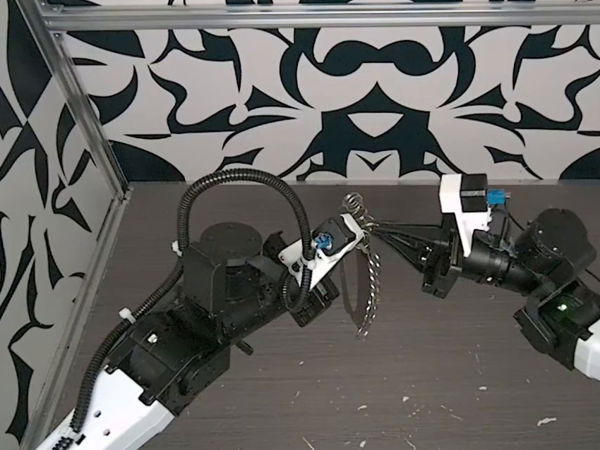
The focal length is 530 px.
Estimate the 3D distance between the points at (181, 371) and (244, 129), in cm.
79.3
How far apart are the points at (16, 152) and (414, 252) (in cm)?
71.5
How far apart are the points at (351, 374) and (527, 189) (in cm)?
62.7
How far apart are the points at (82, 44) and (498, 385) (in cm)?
97.9
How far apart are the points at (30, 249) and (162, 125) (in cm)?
36.7
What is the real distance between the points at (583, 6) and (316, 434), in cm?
87.6
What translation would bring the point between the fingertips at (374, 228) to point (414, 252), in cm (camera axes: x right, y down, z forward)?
4.8, 2.9, 1.3
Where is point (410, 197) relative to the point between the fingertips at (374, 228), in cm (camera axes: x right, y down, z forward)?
3.2, -2.9, -8.3
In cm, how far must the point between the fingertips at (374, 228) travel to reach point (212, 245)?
20.7
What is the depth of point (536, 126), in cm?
117.0
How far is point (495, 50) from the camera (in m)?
1.027
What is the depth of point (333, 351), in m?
0.964
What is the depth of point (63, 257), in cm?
100.9
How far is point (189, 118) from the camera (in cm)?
113.7
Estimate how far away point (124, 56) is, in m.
1.021
